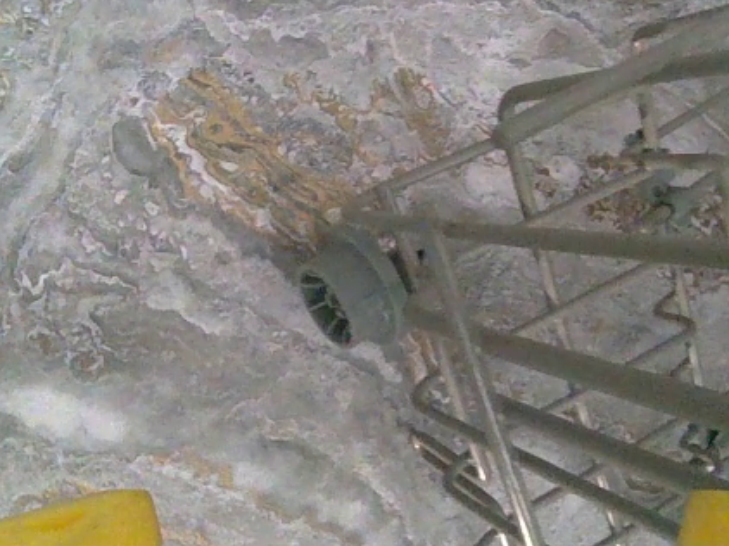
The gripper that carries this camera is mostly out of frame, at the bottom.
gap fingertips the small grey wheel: 9.2 cm.
